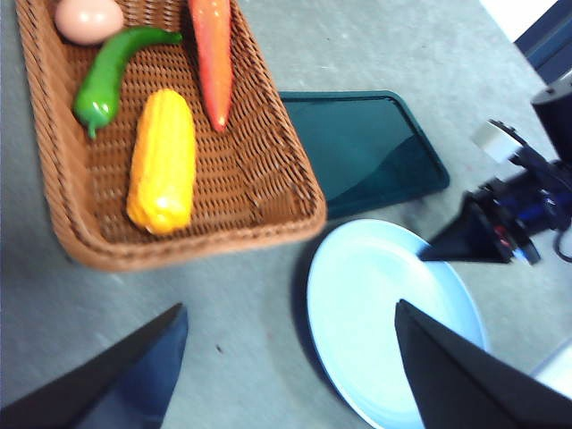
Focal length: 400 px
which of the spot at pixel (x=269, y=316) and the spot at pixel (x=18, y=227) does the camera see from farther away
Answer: That would be the spot at pixel (x=269, y=316).
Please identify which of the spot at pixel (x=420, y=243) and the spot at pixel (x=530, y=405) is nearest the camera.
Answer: The spot at pixel (x=530, y=405), it seems.
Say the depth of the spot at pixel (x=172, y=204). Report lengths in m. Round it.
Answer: It's roughly 0.29 m from the lens.
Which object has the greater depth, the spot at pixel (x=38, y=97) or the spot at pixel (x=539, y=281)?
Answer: The spot at pixel (x=539, y=281) is the farther one.
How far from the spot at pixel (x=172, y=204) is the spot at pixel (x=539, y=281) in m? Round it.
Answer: Somewhere around 0.49 m.
